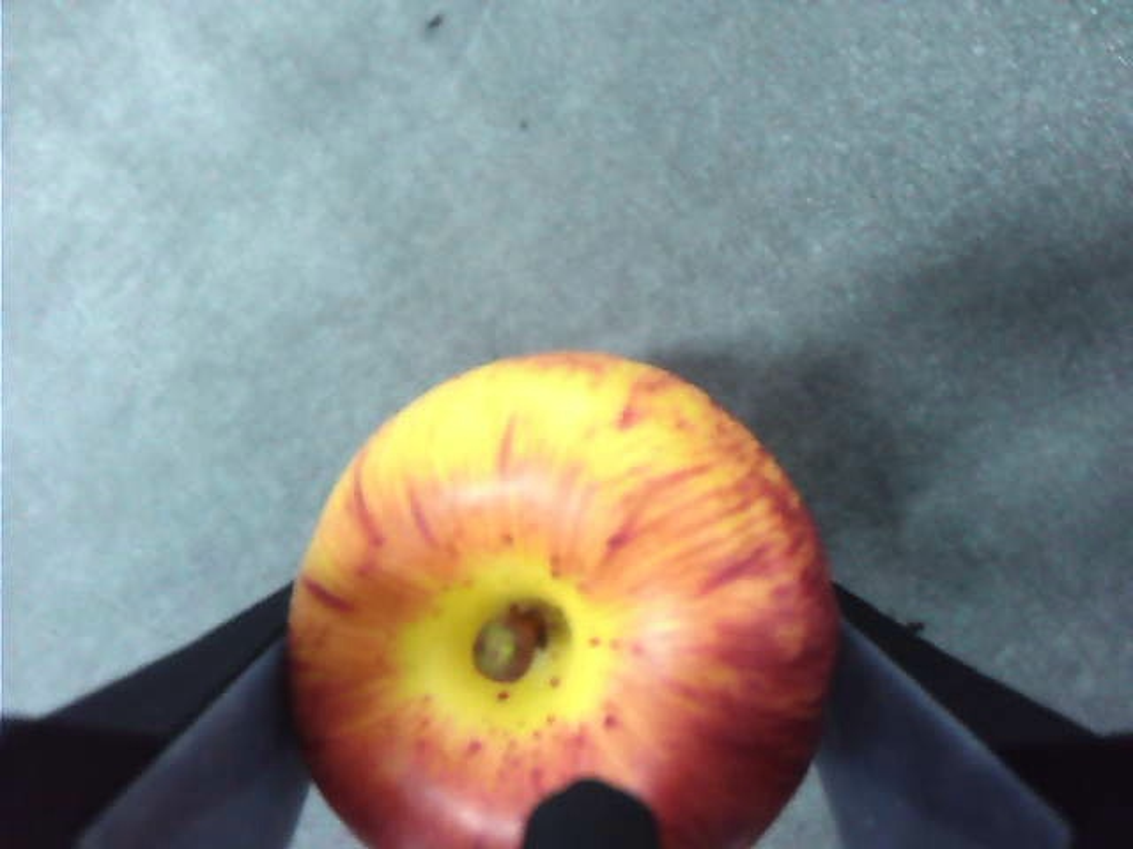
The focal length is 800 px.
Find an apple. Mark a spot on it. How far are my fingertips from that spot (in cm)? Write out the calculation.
Where the fingertips would meet: at (580, 575), depth: about 13.4 cm
Apple: at (563, 582), depth: about 8.3 cm
Ahead = object depth - fingertip depth = 8.3 - 13.4 = -5.1 cm
Right of the fingertips: about -0.2 cm
Down from the fingertips: about -0.9 cm
Total distance = sqrt(ahead^2 + right^2 + down^2) = sqrt((-5.1)^2 + (-0.2)^2 + (-0.9)^2) = 5.2 cm
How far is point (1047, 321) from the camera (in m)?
0.131
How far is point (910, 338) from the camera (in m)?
0.135
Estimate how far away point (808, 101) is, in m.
0.139
